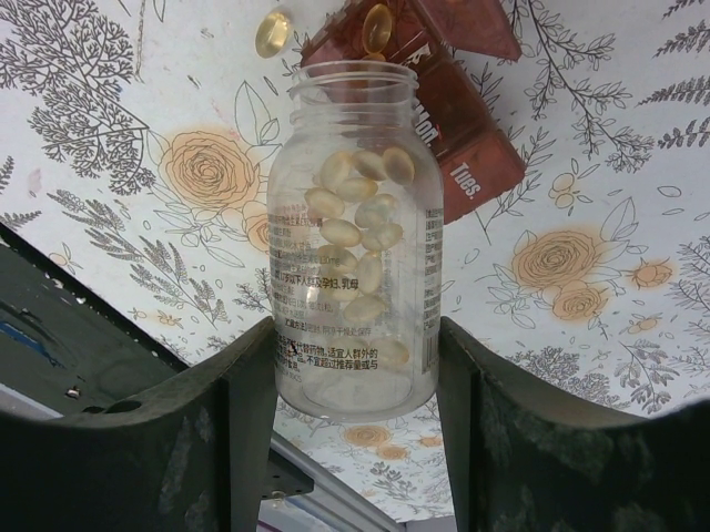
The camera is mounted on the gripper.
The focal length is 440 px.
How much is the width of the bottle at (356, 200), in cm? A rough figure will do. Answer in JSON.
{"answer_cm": 5}
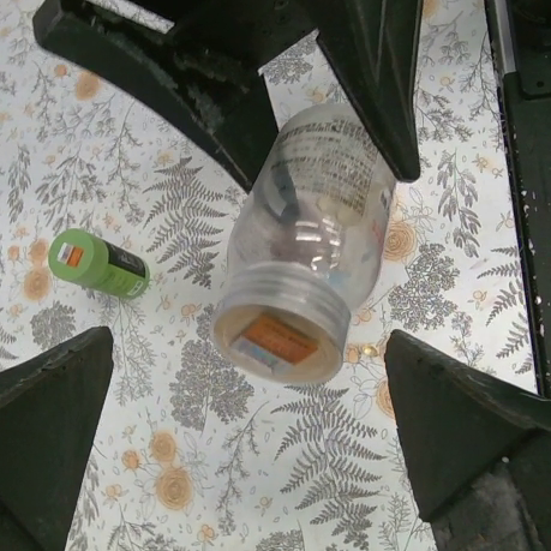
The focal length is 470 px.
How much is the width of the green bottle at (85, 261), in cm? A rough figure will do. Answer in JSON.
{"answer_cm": 4}
